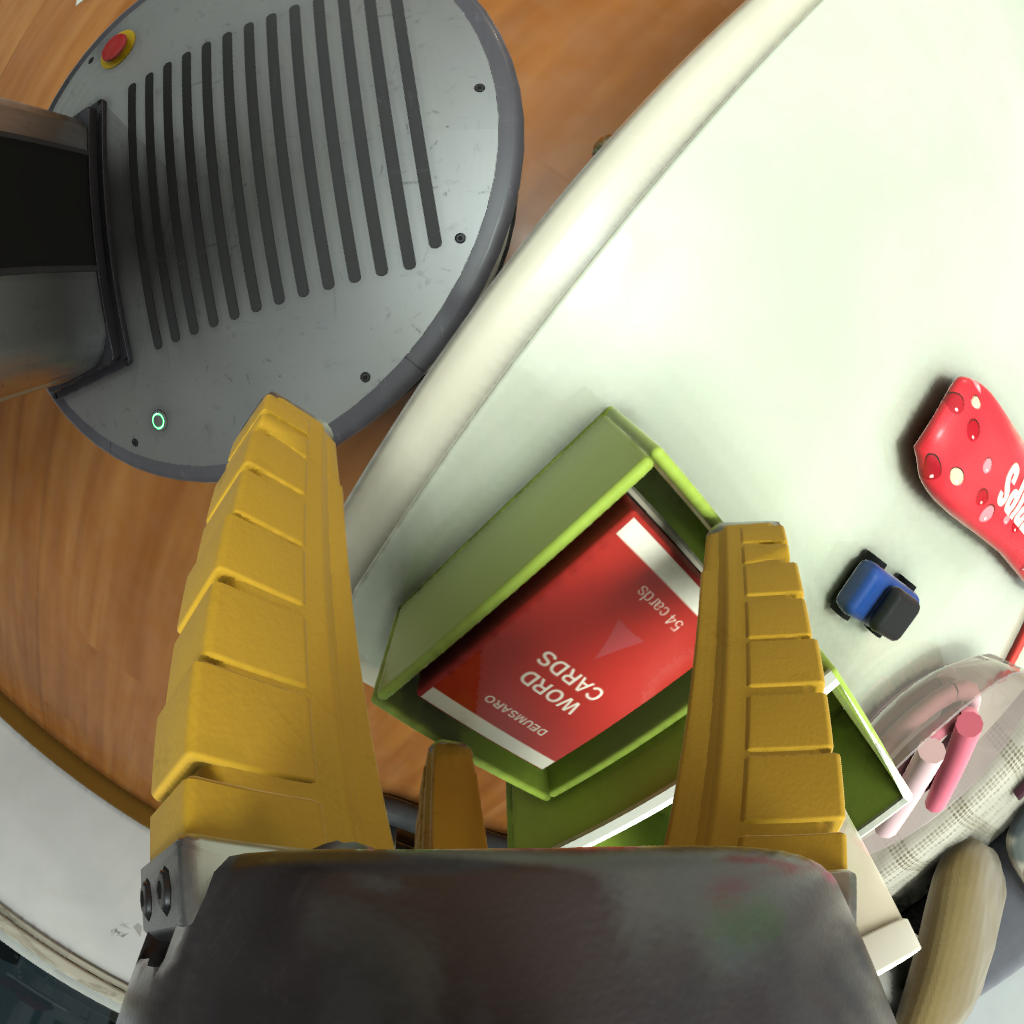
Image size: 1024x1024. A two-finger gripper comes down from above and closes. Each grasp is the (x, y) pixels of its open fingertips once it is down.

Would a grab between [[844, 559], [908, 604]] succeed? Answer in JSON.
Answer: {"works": true}

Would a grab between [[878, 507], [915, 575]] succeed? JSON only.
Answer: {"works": false, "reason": "slips"}

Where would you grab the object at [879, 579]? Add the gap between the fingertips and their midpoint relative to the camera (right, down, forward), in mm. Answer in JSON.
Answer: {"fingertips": [[849, 630], [913, 569]], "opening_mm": 52, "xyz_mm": [205, 49, 212]}

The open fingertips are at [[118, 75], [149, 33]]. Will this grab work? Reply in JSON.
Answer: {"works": false, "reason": "misses"}

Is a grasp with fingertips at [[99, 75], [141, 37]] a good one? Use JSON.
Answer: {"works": false, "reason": "slips"}

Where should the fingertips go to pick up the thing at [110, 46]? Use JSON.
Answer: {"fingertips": [[102, 70], [135, 26]]}

